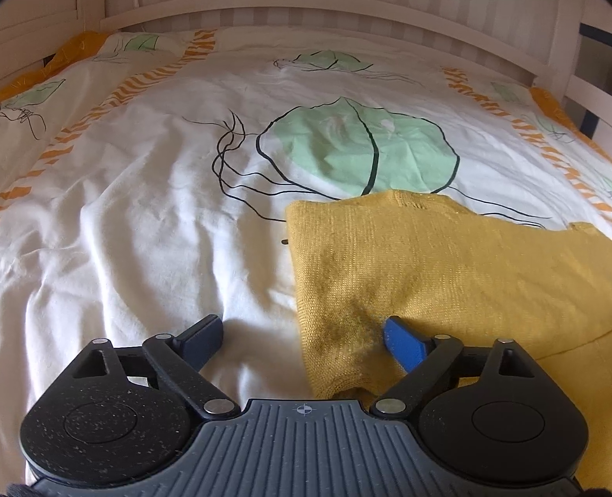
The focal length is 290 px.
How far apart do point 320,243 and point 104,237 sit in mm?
140

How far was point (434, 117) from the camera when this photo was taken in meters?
0.373

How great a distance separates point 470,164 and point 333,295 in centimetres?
23.5

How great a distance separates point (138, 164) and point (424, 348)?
0.255m

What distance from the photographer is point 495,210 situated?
0.724 feet

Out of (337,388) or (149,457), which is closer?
(149,457)

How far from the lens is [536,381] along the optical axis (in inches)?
2.22

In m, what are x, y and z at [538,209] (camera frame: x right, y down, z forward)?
(0.244, -0.042, 0.231)

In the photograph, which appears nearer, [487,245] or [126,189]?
[487,245]

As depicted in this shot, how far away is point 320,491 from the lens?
0.036m

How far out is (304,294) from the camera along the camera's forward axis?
14.1 centimetres

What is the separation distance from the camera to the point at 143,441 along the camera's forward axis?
0.043 m

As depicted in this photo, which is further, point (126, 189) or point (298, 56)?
point (298, 56)

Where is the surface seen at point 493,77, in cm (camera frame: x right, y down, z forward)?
(70.6, -65.0, 78.1)

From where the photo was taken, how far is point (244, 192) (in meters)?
0.215

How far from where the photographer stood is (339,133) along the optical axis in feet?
1.031

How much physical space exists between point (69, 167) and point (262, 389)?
11.75 inches

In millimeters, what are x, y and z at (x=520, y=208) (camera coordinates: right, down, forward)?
(210, -40, 226)

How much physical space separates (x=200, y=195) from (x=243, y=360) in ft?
0.429

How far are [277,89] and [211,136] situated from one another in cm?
21.4

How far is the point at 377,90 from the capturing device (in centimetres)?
46.3

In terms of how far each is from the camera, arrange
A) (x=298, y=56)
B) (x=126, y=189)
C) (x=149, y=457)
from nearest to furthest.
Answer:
1. (x=149, y=457)
2. (x=126, y=189)
3. (x=298, y=56)

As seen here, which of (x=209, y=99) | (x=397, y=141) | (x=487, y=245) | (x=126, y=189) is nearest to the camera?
(x=487, y=245)
